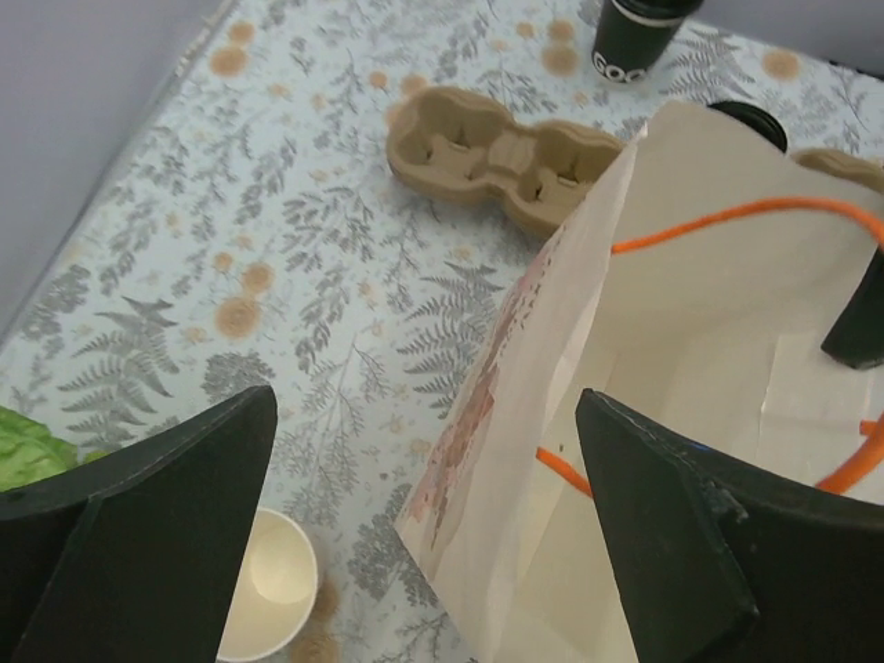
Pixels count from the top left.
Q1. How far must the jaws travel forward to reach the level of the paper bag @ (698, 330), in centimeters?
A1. Approximately 12.1 cm.

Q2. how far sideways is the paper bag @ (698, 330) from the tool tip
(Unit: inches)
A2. Close to 6.1 in right.

